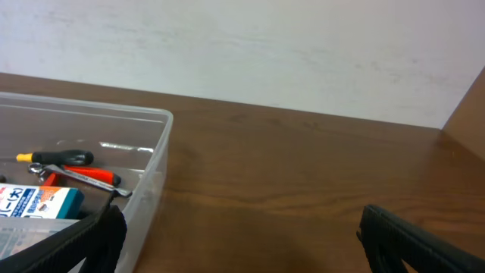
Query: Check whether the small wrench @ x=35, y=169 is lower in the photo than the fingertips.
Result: No.
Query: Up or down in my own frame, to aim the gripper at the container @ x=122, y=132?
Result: Down.
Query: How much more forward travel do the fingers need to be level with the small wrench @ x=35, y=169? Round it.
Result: 19cm.
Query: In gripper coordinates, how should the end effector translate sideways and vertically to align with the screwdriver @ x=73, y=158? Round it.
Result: Left 22cm; down 9cm.
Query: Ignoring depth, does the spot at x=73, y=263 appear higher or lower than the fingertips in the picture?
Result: Lower.
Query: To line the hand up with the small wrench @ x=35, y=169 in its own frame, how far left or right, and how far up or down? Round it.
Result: Left 27cm; down 10cm.
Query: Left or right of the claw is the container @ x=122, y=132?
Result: Left.
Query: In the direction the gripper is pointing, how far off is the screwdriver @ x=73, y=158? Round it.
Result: 21cm.
